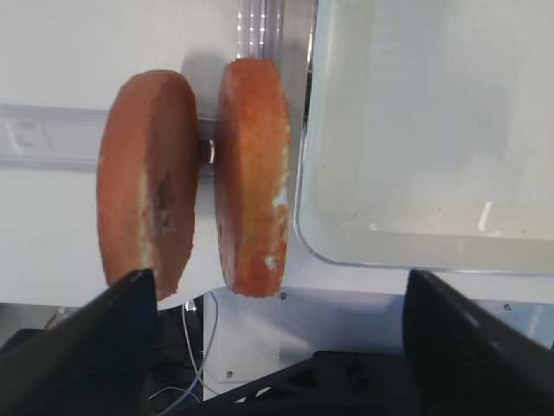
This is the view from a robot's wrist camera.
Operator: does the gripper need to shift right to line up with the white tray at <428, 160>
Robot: yep
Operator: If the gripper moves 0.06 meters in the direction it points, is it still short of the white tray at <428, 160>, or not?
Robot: yep
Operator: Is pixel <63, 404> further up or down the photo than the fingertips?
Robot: down
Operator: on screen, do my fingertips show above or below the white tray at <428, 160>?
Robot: below
